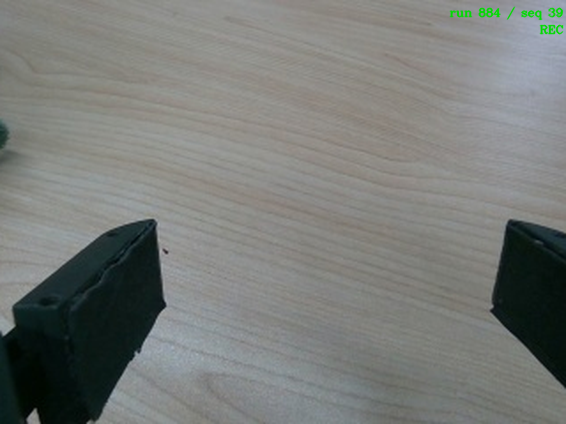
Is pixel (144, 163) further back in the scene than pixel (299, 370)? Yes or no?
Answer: Yes.
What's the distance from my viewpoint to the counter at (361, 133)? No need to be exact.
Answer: ~20 centimetres.
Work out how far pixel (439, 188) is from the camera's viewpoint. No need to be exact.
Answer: ~18 centimetres.
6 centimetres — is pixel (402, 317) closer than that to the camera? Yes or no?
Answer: No.
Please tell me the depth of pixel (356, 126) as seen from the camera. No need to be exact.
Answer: ~21 centimetres.
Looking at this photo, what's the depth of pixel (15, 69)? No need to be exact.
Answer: ~23 centimetres.
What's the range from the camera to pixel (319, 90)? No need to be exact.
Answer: ~22 centimetres.
